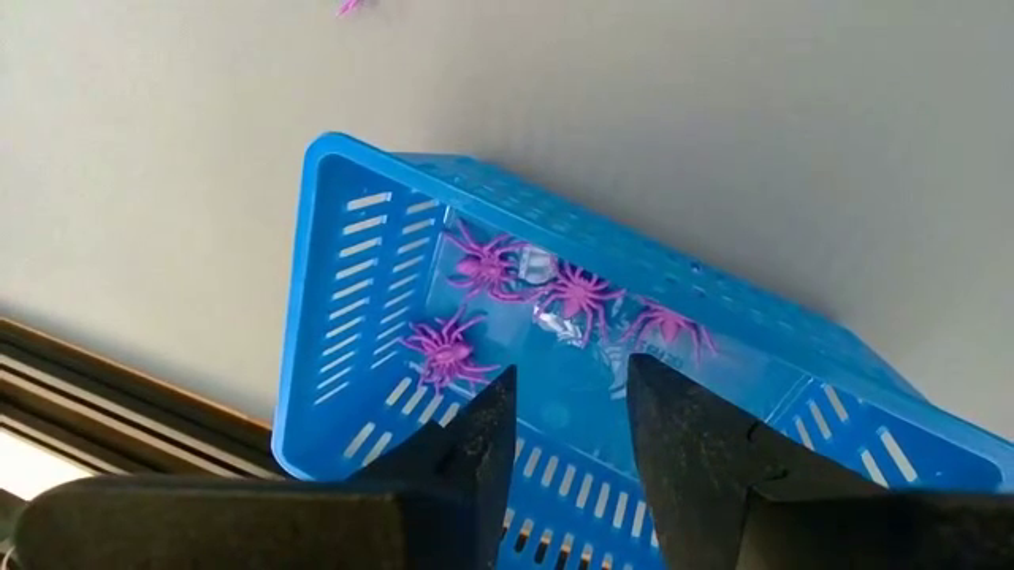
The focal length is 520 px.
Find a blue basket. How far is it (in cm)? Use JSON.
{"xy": [388, 295], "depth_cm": 16.9}
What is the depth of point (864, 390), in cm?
9.3
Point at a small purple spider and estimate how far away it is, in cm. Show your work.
Pixel: (582, 292)
Edge pixels: (546, 286), (606, 320)
Size in pixels = √((606 - 546)² + (320 - 286)²) = 69 px
Actual size ≈ 2.3 cm
Distance = focal length × actual size / size in pixels = 520 × 2.3 / 69 = 17.3 cm
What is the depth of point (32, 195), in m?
0.240
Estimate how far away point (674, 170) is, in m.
0.145
